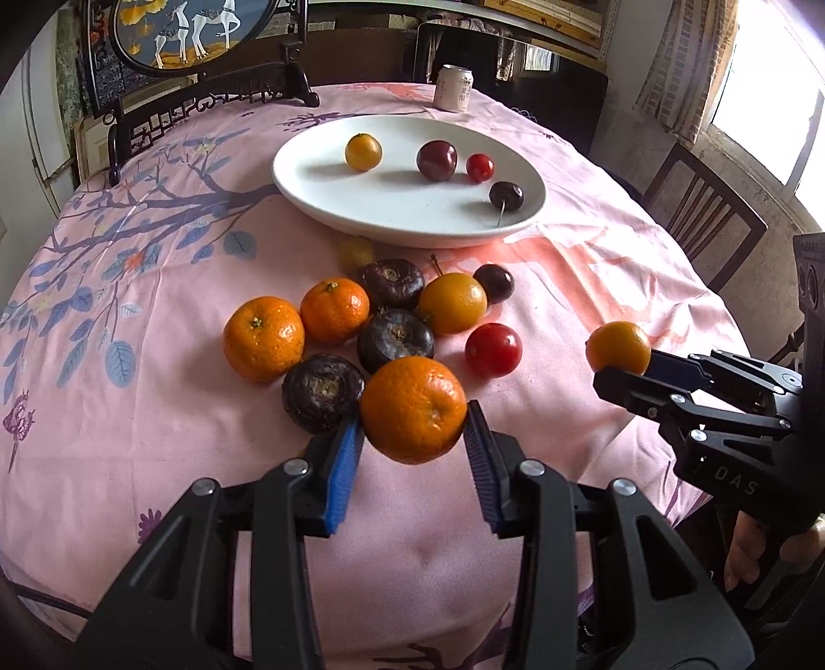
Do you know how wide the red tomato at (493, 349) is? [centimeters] 3.1 centimeters
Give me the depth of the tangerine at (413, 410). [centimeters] 10.1 centimeters
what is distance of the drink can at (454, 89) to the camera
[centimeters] 44.3 centimeters
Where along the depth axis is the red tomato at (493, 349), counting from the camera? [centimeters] 15.9 centimeters
